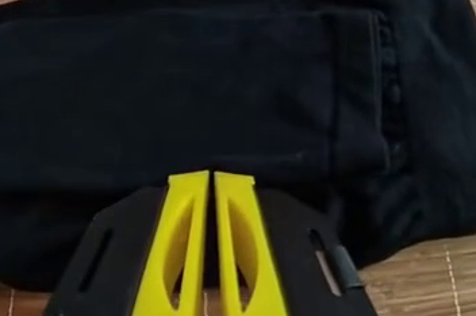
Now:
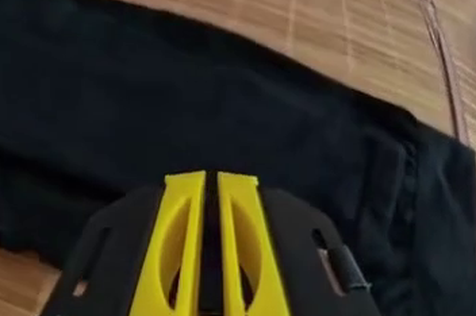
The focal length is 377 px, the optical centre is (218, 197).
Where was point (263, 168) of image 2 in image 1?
[187, 105]
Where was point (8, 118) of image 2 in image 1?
out of view
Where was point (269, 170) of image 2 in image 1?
[195, 105]
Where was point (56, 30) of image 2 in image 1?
out of view
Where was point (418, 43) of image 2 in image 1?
out of view
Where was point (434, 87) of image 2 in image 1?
out of view
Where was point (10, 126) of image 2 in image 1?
out of view
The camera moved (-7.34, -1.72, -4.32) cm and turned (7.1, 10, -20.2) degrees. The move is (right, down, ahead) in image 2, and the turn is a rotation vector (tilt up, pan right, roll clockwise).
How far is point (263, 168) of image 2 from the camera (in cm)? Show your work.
Match in image 1: (187, 105)
Lens distortion: small
With the camera's turn undone = (187, 105) rotated by (-7.1, -10, 20.2) degrees = (148, 134)
Parallax in x = 148 − 263 = -115 px
Pixels from centre = 148 − 218 = -70 px
Depth = (focal length × move right − pixels from centre × move ahead) / parallax = (377 × (-7.34) − (-70) × (-4.32)) / (-115) = (-2767.18 − 302.4) / (-115) = -3069.58 / (-115) = 26.7 cm
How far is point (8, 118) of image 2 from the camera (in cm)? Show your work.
Match in image 1: out of view, so can't triangulate
Depth by eye ≈ 25.0 cm
